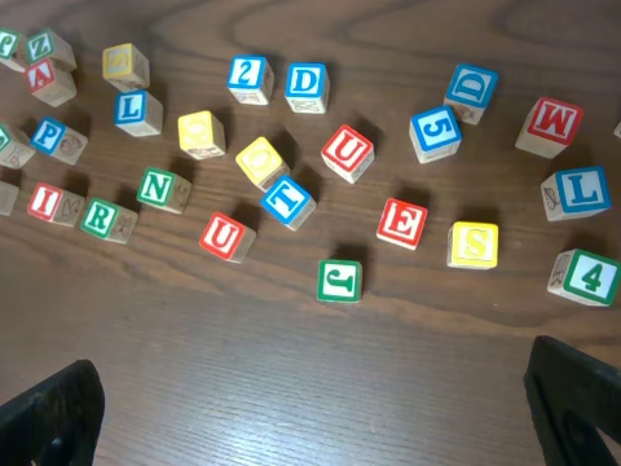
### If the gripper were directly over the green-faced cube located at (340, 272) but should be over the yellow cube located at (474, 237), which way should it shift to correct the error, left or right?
Right.

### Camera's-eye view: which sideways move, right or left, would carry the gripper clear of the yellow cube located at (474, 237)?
Left.

